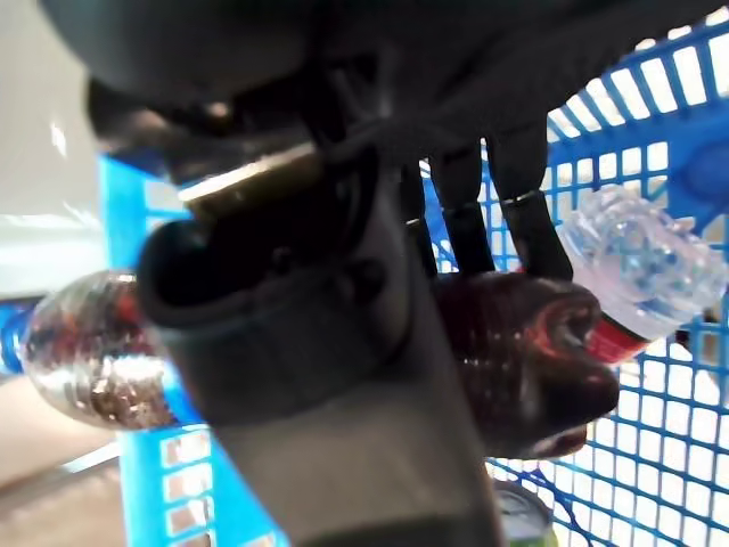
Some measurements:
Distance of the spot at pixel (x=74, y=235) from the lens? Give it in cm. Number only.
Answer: 56.5
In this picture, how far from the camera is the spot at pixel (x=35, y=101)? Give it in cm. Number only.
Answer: 53.7
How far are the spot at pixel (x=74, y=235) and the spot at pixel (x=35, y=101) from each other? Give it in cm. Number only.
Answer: 18.3
